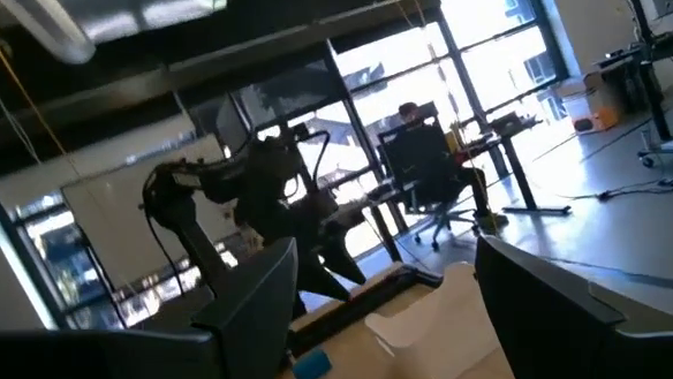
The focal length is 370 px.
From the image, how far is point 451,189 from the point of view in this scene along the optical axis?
2780 millimetres

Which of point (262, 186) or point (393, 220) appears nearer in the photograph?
point (262, 186)

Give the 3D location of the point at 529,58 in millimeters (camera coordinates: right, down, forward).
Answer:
(2363, -1607, 4420)

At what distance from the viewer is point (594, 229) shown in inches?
99.66

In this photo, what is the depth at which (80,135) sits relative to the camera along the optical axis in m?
3.21

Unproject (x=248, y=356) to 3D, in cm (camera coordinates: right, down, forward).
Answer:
(-1.6, 3.1, 7.1)

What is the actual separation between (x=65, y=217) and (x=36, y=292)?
0.61 m

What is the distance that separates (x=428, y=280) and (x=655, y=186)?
2.98 meters

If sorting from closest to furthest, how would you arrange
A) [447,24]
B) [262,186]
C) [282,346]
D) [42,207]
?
[282,346], [262,186], [42,207], [447,24]

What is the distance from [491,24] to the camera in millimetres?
4306

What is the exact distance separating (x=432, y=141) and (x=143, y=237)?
2469 millimetres

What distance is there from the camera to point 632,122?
14.143 ft

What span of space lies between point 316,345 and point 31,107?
3.47 m

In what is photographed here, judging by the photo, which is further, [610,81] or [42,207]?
[610,81]

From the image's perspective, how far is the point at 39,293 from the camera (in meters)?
3.04

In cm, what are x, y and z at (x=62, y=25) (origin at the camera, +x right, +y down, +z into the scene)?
(-170.6, -102.2, 239.0)

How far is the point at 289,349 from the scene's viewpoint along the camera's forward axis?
739mm

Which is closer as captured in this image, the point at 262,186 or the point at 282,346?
the point at 282,346

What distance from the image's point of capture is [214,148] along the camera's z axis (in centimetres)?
345.6

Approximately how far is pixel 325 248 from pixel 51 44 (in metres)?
2.89

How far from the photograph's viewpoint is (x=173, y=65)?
3.40 metres

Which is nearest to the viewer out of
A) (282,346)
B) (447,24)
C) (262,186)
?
(282,346)

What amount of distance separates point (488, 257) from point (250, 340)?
0.205 ft
